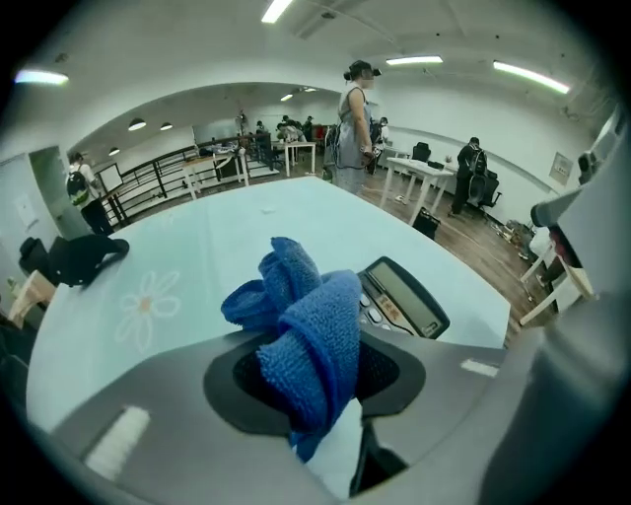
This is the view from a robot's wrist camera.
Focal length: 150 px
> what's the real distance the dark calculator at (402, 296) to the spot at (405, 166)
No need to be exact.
6ft
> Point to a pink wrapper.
I can't find the pink wrapper in this picture.
